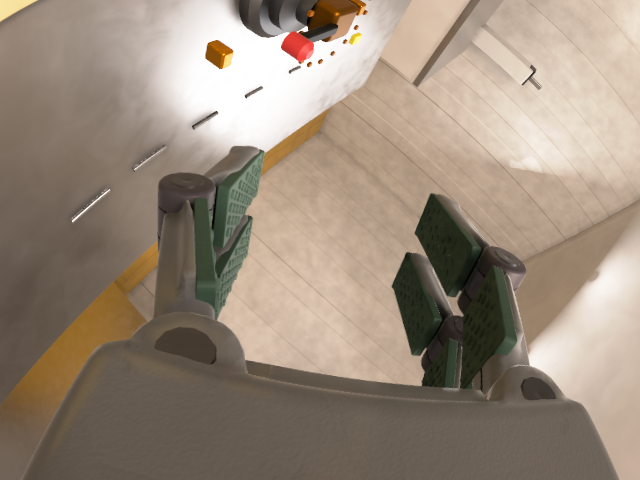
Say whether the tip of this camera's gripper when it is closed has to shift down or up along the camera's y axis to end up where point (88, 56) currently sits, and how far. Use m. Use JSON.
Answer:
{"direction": "up", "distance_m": 0.171}

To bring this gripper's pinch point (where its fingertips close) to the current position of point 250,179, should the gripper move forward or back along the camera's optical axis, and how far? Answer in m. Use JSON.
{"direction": "back", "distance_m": 0.020}

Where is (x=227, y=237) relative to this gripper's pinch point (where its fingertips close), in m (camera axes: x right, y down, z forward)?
(-0.035, -0.001, -0.031)

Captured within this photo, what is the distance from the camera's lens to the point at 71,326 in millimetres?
1610

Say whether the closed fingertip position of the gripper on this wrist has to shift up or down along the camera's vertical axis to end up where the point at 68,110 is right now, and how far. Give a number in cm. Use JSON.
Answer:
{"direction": "up", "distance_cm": 13.0}

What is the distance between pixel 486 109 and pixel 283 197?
2.349 m

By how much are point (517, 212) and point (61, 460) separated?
3767 millimetres

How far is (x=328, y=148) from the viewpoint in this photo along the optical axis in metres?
4.163

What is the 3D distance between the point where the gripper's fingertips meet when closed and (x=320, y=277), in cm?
334.2

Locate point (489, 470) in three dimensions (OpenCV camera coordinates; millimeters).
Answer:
(20, 27, 29)

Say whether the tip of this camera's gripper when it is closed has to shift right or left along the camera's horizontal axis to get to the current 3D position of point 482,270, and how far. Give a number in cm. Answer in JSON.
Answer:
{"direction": "right", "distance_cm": 4.3}

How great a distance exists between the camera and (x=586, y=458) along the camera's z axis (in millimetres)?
29

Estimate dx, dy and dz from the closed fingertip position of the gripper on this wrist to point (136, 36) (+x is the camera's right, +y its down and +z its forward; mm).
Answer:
(-191, -205, 121)

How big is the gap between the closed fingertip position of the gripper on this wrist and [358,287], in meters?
3.468

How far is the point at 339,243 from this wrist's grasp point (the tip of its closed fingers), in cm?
354.9

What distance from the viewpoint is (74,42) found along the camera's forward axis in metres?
0.194

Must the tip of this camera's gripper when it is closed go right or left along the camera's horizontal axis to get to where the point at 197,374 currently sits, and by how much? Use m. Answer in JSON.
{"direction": "left", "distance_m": 0.020}

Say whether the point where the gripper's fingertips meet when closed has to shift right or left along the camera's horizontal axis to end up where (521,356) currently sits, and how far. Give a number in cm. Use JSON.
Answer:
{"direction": "right", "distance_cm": 3.8}

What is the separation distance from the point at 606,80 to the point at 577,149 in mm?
714

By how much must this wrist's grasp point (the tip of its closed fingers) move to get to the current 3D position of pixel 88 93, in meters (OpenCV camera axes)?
(-0.241, -0.149, 0.123)
